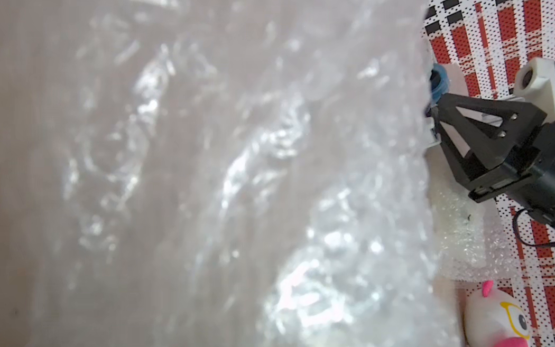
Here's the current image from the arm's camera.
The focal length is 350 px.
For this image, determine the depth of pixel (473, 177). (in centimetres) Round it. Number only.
38
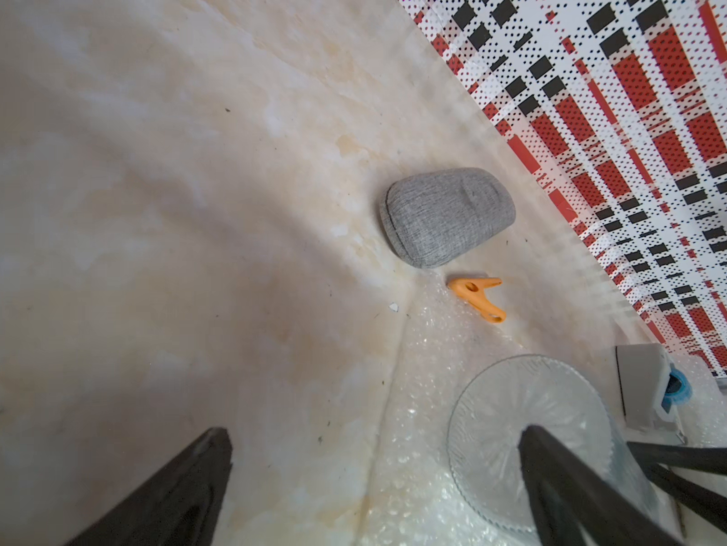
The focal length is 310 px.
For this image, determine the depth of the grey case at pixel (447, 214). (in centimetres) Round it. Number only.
20
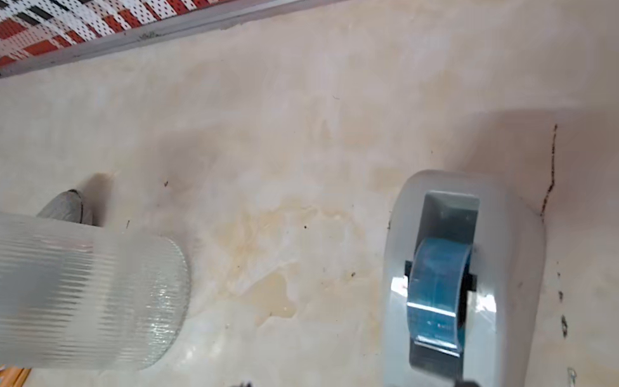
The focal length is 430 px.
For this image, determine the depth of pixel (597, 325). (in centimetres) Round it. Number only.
17
